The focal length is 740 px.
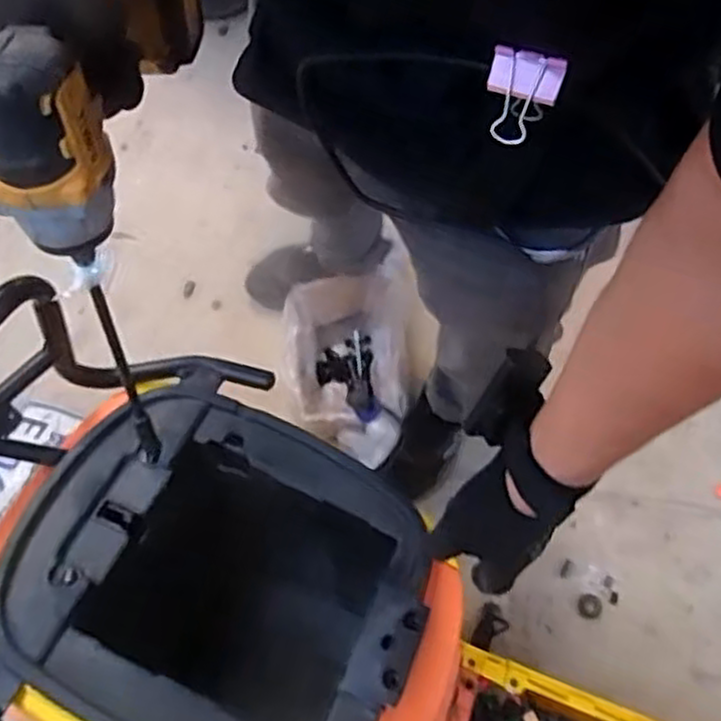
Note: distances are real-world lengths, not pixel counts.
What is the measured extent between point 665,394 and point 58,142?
0.33 metres

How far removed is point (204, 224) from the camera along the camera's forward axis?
1.34m

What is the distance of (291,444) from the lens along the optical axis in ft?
2.19

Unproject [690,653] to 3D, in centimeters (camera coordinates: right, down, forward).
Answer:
(47.2, 40.0, 110.2)

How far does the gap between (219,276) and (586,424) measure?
1024 millimetres

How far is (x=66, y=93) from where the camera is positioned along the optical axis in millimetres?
360

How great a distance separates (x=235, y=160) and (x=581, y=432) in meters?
1.11

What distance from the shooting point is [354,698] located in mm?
572

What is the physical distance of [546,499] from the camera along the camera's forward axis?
1.496ft

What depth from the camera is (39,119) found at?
354 millimetres

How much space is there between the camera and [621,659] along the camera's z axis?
1089 millimetres

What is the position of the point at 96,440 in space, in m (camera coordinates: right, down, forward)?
(-0.216, 0.058, 0.641)

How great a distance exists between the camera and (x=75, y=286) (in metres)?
0.48

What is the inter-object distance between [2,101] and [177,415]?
0.36 metres

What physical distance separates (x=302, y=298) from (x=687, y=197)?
2.977 ft

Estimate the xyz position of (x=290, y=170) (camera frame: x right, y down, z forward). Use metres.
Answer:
(-0.069, -0.200, 0.737)

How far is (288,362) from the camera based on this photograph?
3.730ft
